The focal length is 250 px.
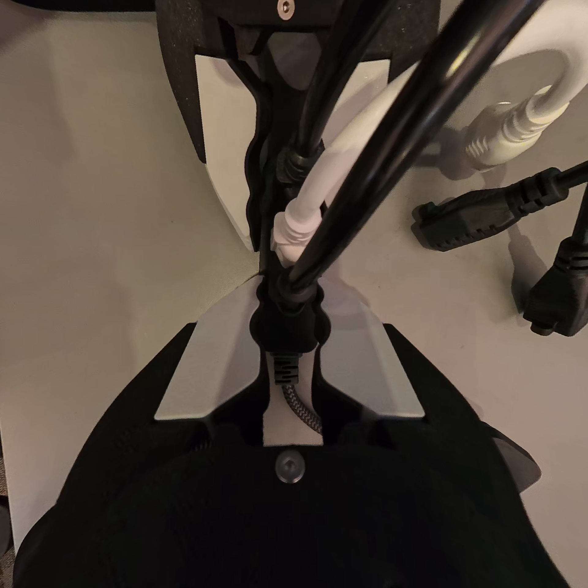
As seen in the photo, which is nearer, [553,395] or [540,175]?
[540,175]

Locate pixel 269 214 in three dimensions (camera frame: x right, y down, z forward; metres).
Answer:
(-0.013, -0.044, 0.135)

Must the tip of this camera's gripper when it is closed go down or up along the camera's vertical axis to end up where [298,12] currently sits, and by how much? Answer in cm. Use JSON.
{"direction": "up", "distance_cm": 8.6}

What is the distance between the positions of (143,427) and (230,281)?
11.7cm

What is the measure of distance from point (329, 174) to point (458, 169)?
162 mm

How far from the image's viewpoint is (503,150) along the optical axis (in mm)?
125

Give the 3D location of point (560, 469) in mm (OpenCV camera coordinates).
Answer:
(204, 134, 188)

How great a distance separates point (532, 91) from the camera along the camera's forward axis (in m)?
0.178

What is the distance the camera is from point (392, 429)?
0.199 ft

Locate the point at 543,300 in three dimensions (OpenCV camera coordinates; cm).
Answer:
(16.3, 0.4, 16.1)

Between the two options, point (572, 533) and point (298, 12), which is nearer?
point (298, 12)

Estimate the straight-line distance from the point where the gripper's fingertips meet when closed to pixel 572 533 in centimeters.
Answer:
29.2

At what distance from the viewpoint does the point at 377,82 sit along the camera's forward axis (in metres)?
0.092

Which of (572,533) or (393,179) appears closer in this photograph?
(393,179)

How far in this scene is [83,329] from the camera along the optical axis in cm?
16.6

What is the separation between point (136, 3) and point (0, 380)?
25.9 cm

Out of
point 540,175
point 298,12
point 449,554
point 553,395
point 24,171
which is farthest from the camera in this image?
point 553,395

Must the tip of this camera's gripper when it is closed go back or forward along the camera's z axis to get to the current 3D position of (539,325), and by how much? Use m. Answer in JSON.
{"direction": "forward", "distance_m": 0.022}

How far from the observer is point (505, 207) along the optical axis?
0.428ft

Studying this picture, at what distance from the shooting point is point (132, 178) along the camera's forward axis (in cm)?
16.4

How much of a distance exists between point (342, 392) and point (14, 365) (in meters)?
0.221

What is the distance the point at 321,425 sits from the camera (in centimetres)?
17.3

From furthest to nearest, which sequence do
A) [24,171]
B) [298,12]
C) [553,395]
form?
1. [553,395]
2. [24,171]
3. [298,12]

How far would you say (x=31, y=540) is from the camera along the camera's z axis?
152 millimetres

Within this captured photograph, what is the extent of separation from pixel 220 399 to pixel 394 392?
0.048 metres

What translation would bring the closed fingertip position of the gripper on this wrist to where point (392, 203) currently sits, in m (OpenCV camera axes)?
(0.071, -0.058, 0.030)

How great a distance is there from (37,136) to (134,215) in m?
0.077
